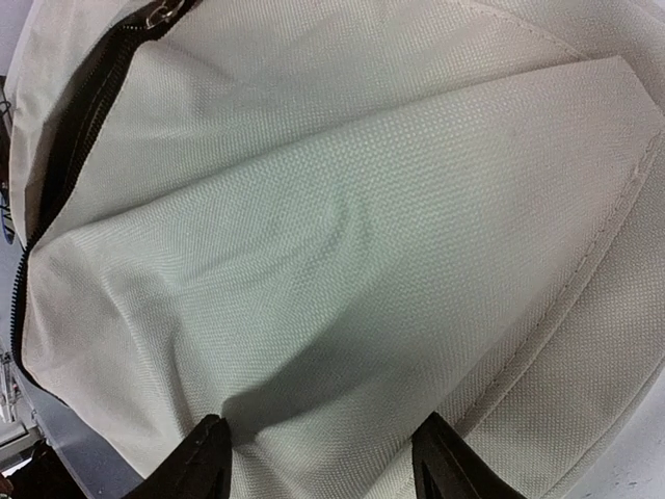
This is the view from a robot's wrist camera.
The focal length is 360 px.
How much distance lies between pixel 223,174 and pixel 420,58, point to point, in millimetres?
Around 58 millimetres.
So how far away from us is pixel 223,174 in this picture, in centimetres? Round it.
Around 9 centimetres.
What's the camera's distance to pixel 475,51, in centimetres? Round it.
Around 7 centimetres.
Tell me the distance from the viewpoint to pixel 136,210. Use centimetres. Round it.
Around 9 centimetres.
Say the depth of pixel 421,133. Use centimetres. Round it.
Around 7 centimetres.
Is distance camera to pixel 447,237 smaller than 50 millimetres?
No.
